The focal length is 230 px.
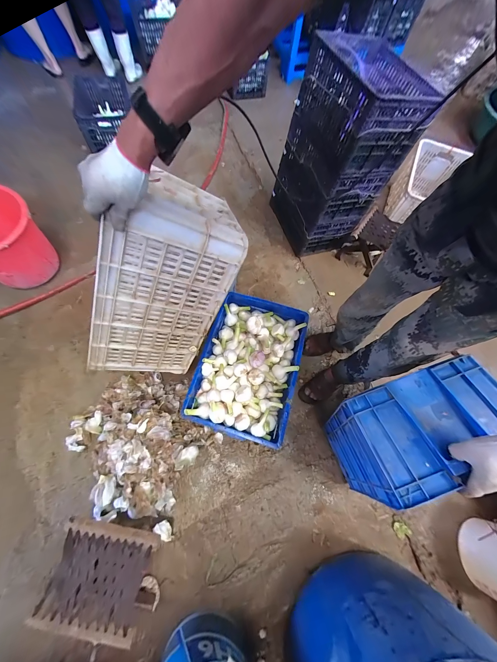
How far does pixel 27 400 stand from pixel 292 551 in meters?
1.214

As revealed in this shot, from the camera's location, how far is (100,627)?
592 mm

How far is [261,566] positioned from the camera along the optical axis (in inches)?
31.38

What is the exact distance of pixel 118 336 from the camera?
0.605 metres

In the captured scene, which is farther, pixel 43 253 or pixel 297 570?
pixel 43 253

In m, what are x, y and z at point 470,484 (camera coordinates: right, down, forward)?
(0.417, 0.289, 0.434)

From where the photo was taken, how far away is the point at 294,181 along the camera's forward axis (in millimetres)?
1159

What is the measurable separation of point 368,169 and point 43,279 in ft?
5.174

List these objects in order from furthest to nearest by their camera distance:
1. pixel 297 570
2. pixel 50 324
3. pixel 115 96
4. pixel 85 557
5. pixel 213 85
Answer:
pixel 115 96
pixel 50 324
pixel 297 570
pixel 85 557
pixel 213 85

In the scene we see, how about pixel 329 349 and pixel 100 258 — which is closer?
pixel 100 258

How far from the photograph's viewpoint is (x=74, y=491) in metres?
0.868

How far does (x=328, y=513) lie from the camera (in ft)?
2.846

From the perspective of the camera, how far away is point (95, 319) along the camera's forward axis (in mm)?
535

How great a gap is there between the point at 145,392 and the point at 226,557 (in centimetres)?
66.3

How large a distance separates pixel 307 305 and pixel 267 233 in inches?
18.88

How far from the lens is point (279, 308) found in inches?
37.09

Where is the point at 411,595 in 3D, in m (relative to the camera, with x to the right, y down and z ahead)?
(0.427, 0.692, 0.605)

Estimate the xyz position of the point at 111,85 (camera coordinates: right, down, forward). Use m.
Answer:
(-0.786, -1.408, 1.321)

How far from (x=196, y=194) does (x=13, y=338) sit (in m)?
1.160

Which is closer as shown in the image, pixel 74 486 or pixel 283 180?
pixel 74 486

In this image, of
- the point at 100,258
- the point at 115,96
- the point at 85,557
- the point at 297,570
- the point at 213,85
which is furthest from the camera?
the point at 115,96

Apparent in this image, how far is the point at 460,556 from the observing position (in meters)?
0.823

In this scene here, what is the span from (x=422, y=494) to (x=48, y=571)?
3.792 feet
